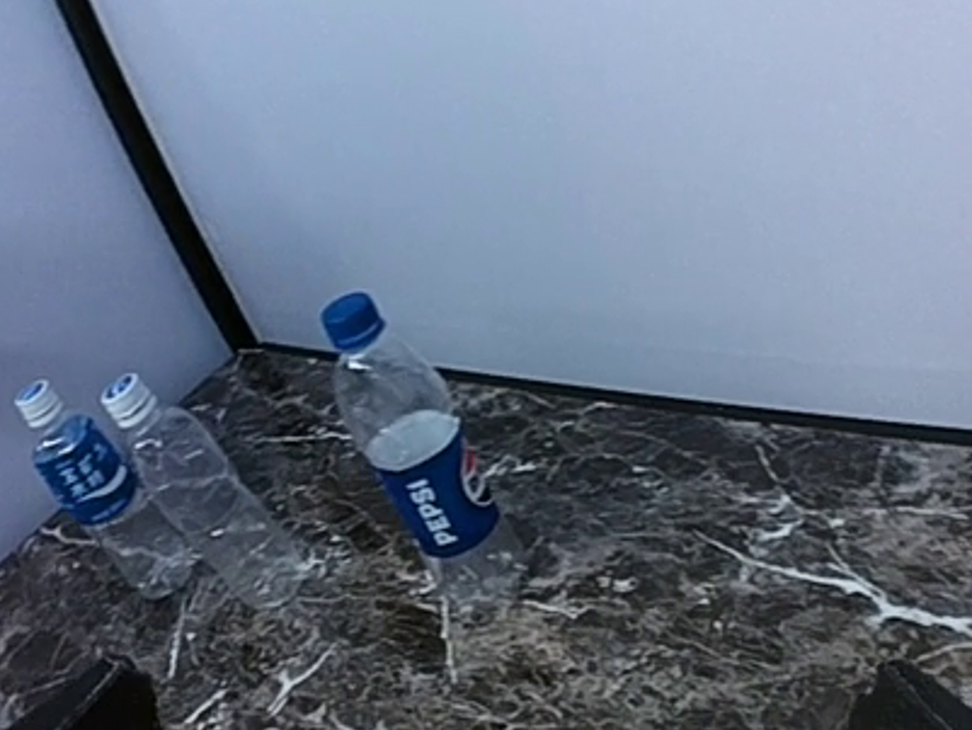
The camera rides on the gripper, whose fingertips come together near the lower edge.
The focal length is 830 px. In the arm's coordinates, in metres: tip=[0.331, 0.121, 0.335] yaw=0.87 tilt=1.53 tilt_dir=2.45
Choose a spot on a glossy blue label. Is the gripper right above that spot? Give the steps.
Glossy blue label: at (444, 503)
Spot straight below the gripper: below the picture
Offset right in the picture ~ -0.109 m
Offset up in the picture ~ 0.308 m
Picture right, in the arm's axes = (cos(yaw), sin(yaw)) = (cos(0.87), sin(0.87)) = (0.645, 0.764)
Picture up, in the arm's axes = (-sin(yaw), cos(yaw)) = (-0.764, 0.645)
Move = offset right * picture right + offset up * picture up = -0.109 * (0.645, 0.764) + 0.308 * (-0.764, 0.645) = (-0.306, 0.115) m
Target = tip + move = (0.331, 0.121) + (-0.306, 0.115) = (0.025, 0.236) m
Length of the move = sqrt((-0.306)**2 + 0.115**2) = 0.327 m
Lined up (within 0.02 m)? 0.327 >= 0.02, so no
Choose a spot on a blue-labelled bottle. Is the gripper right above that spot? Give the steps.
Blue-labelled bottle: at (391, 394)
Spot straight below the gripper: below the picture
Offset right in the picture ~ -0.111 m
Offset up in the picture ~ 0.313 m
Picture right, in the arm's axes = (cos(yaw), sin(yaw)) = (cos(0.87), sin(0.87)) = (0.645, 0.764)
Picture up, in the arm's axes = (-sin(yaw), cos(yaw)) = (-0.764, 0.645)
Move = offset right * picture right + offset up * picture up = -0.111 * (0.645, 0.764) + 0.313 * (-0.764, 0.645) = (-0.311, 0.117) m
Target = tip + move = (0.331, 0.121) + (-0.311, 0.117) = (0.020, 0.238) m
Length of the move = sqrt((-0.311)**2 + 0.117**2) = 0.332 m
Lined up (within 0.02 m)? 0.332 >= 0.02, so no
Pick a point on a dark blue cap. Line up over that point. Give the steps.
Dark blue cap: at (352, 321)
Spot straight below the gripper: below the picture
Offset right in the picture ~ -0.116 m
Offset up in the picture ~ 0.321 m
Picture right, in the arm's axes = (cos(yaw), sin(yaw)) = (cos(0.87), sin(0.87)) = (0.645, 0.764)
Picture up, in the arm's axes = (-sin(yaw), cos(yaw)) = (-0.764, 0.645)
Move = offset right * picture right + offset up * picture up = -0.116 * (0.645, 0.764) + 0.321 * (-0.764, 0.645) = (-0.320, 0.118) m
Target = tip + move = (0.331, 0.121) + (-0.320, 0.118) = (0.011, 0.239) m
Length of the move = sqrt((-0.320)**2 + 0.118**2) = 0.341 m
Lined up before the move (within 0.02 m)? 0.341 >= 0.02, so no
